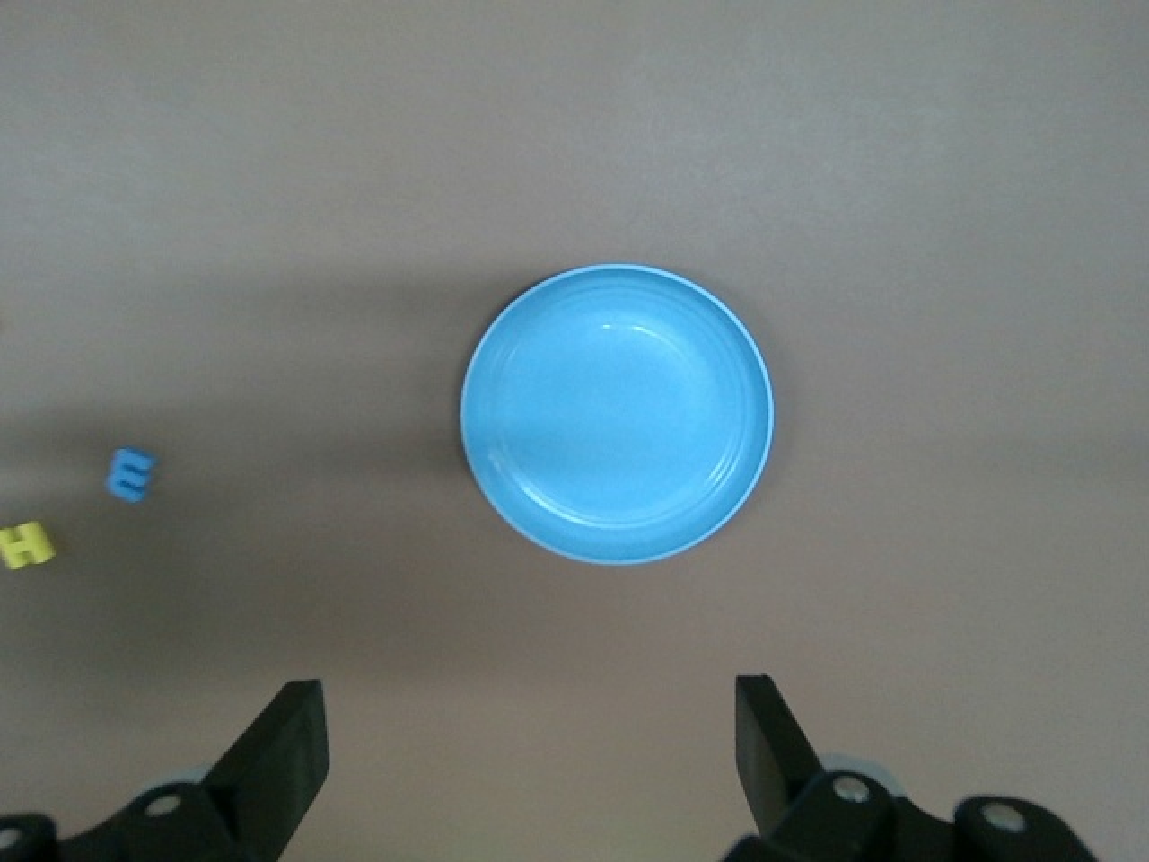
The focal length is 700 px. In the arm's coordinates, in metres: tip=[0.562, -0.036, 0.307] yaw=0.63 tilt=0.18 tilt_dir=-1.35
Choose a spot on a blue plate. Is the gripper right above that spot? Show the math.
Blue plate: at (616, 412)
Going straight down, the gripper lands at: (591, 396)
Error right in the picture ≈ 0.017 m
Error up in the picture ≈ -0.010 m
Picture right, in the arm's axes = (cos(yaw), sin(yaw)) = (cos(0.63), sin(0.63)) = (0.808, 0.589)
Picture up, in the arm's axes = (-sin(yaw), cos(yaw)) = (-0.589, 0.808)
Move = error right × picture right + error up × picture up = 0.017 × (0.808, 0.589) + (-0.010) × (-0.589, 0.808) = (0.020, 0.002) m
Goal = tip + move = (0.562, -0.036) + (0.020, 0.002) = (0.582, -0.034) m
Distance to move = √(0.020² + 0.002²) = 0.02010 m
Lined up (within 0.02 m)? 0.02010 ≥ 0.02, so no
